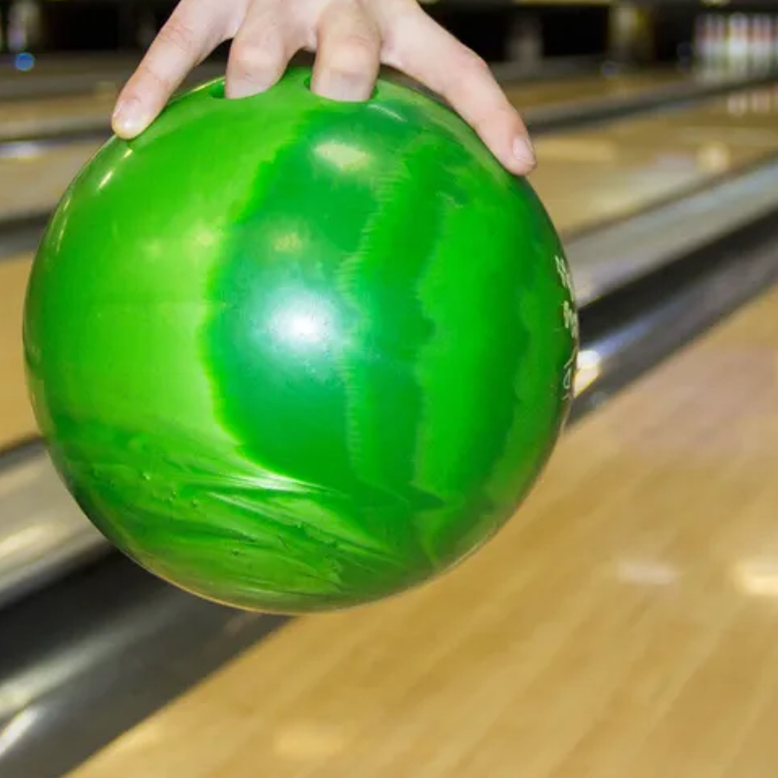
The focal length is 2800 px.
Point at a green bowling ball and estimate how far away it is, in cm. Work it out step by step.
Position in the image: (298, 345)
Edges: (25, 359), (575, 330)
Size in the image = sqrt((575 - 25)**2 + (359 - 330)**2) = 551 px
Real size ~ 21.6 cm
Distance from the camera = focal length * real size / size in the image = 2800 * 21.6 / 551 = 109.8 cm
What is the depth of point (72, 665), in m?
1.252
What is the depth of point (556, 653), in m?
1.242
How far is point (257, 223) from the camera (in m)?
1.087
